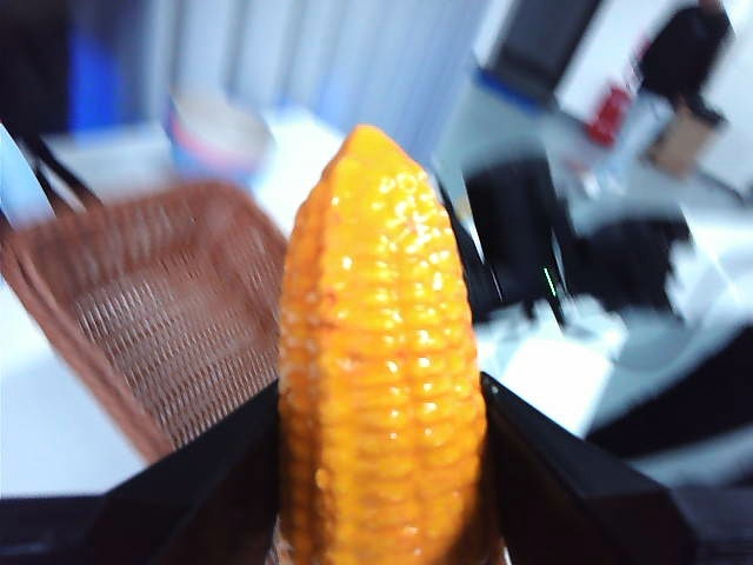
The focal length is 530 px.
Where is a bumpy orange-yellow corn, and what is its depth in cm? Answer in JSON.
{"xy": [382, 414], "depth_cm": 9.5}
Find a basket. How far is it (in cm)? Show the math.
Position in the image: (153, 291)
Edges: (66, 361), (267, 218)
Apparent span = sqrt((267 - 66)^2 + (361 - 218)^2) = 247 px
Physical span: about 20.3 cm
Distance = focal length * physical span / apparent span = 530 * 20.3 / 247 = 43.6 cm
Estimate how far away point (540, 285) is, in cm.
36.4
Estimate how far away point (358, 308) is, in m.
0.098
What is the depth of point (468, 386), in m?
0.106
